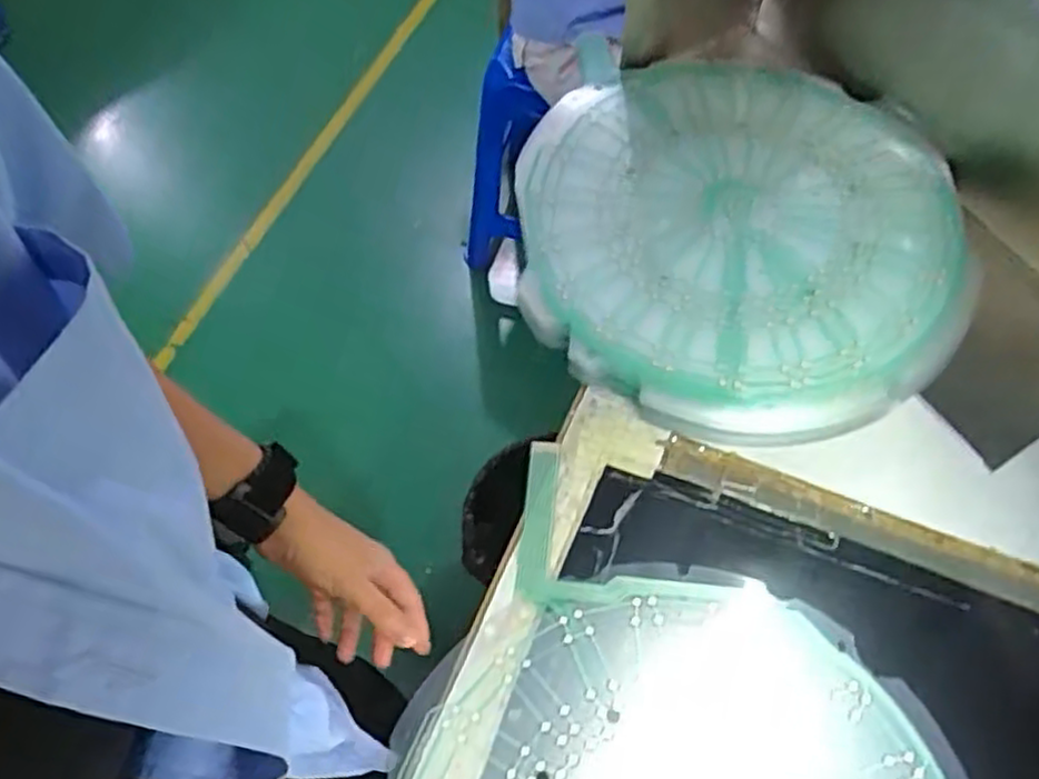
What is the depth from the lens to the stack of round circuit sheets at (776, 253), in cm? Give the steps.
Edges: (518, 281), (977, 281)
Real size parallel to the image plane ≈ 37.8 cm
Size in the image = 977 - 518 = 459 px
Focal length ≈ 790 px
Depth = focal length * real size / size in the image = 790 * 37.8 / 459 = 65.1 cm
